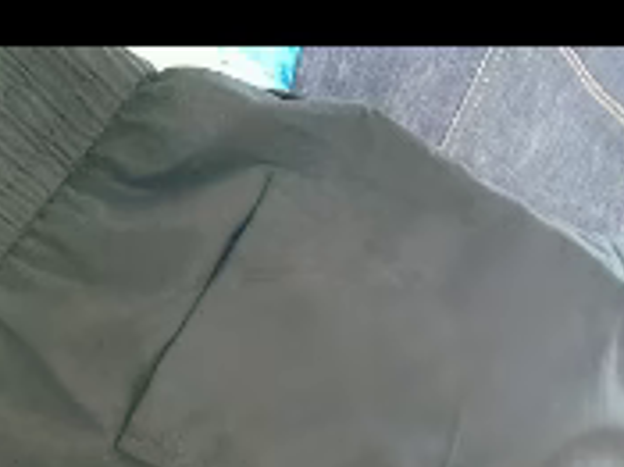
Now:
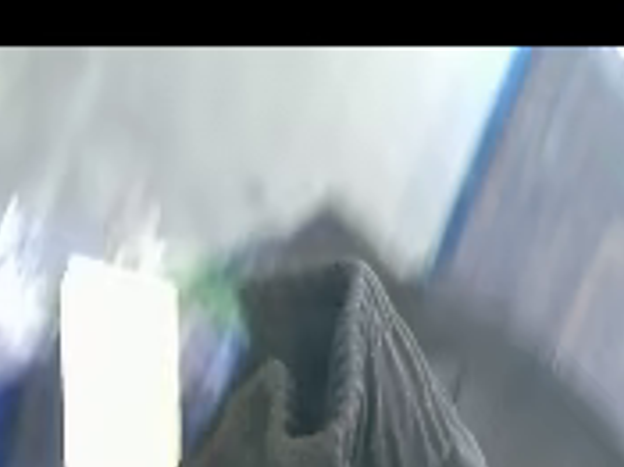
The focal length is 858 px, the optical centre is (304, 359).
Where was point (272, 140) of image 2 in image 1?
out of view
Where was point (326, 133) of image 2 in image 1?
out of view
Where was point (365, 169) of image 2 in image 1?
out of view
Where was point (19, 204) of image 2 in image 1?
out of view
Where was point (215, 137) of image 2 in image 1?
out of view
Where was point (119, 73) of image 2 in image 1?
out of view
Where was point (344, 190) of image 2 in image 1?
out of view
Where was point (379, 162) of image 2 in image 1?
out of view
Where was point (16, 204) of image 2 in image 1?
out of view
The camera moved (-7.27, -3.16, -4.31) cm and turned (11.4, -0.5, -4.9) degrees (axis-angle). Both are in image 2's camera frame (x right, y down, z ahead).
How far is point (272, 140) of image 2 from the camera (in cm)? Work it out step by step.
In image 1: out of view, so can't triangulate
Estimated depth ≈ 43.3 cm
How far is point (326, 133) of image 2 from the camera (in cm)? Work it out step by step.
In image 1: out of view, so can't triangulate
Estimated depth ≈ 45.2 cm
